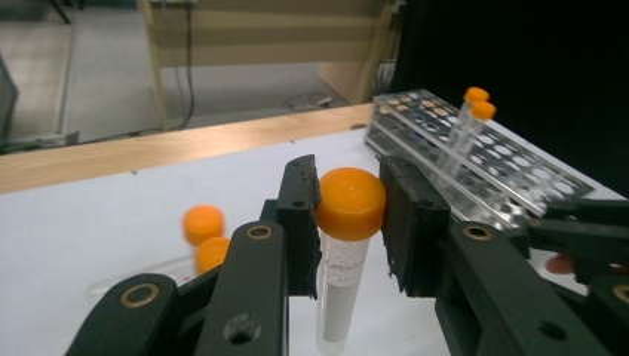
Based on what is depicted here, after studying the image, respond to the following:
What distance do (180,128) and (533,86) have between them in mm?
1505

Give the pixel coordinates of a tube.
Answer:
(344, 252)

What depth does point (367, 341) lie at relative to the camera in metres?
0.25

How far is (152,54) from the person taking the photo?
4.461ft

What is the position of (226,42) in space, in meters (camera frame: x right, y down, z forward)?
(-0.390, -0.602, 1.419)

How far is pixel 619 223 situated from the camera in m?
0.20

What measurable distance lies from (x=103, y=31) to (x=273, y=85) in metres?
1.55

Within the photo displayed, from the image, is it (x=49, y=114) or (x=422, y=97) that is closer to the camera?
(x=422, y=97)

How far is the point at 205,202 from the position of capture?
339 millimetres

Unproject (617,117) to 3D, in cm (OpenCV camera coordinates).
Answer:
(79.8, -15.9, 84.2)

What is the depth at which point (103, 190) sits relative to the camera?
33.1 centimetres

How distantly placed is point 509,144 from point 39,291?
477 mm

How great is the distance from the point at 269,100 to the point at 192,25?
763 millimetres

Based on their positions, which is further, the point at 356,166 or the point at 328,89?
the point at 328,89

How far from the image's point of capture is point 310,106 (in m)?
2.04

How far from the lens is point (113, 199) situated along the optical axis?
12.76 inches

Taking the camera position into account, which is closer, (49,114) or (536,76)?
(536,76)

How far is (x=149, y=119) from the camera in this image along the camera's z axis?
66.22 inches
